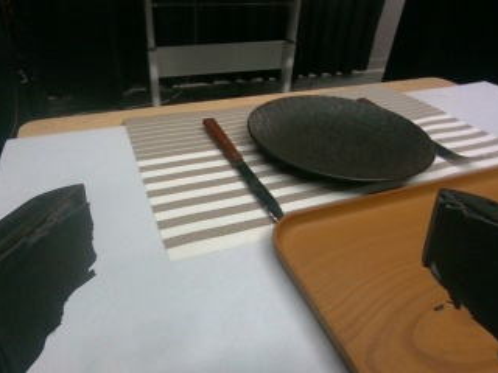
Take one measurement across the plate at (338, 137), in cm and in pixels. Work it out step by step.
Physical size: about 20.3 cm
Edges: (248, 123), (435, 154)
Size in pixels = sqrt((435 - 248)^2 + (154 - 123)^2) = 190 px
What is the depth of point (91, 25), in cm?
149.5
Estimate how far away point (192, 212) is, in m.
0.298
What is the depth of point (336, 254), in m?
0.260
